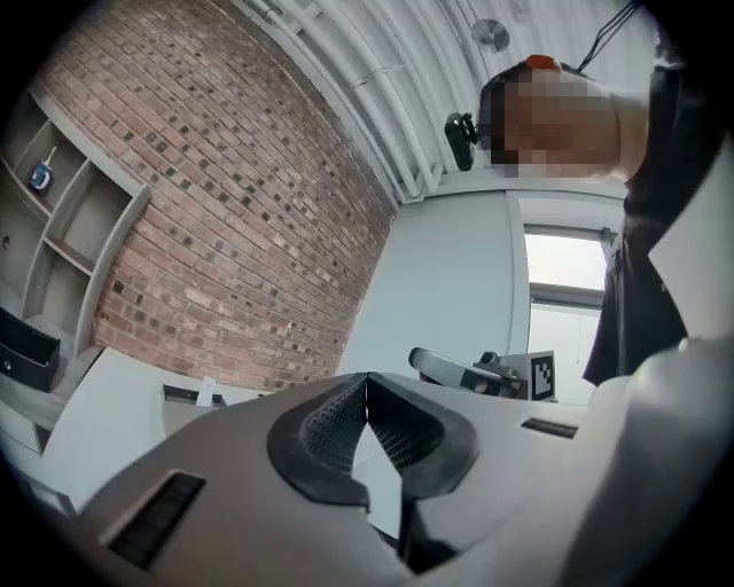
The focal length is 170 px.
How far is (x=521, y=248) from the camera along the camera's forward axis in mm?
1000

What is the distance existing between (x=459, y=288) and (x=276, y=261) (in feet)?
3.80

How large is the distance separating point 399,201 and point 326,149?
1008 millimetres

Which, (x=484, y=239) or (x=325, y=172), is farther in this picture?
(x=484, y=239)

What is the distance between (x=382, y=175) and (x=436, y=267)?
0.99 m

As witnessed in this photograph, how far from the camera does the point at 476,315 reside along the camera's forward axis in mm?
1003

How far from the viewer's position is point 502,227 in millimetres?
1161

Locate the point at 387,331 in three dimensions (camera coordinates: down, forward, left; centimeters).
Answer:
(29.7, 121.9, -15.5)

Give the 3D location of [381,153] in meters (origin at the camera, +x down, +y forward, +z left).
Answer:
(-1.069, 1.137, -0.124)

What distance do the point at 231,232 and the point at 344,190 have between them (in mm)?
797

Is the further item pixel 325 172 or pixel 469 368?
pixel 325 172

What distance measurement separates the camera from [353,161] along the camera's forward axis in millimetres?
1143

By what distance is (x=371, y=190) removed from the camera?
1348 millimetres

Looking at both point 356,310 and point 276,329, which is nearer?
point 276,329

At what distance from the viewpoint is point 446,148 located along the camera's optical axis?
3.975ft

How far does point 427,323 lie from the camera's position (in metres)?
1.12

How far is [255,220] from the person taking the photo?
2.288 feet

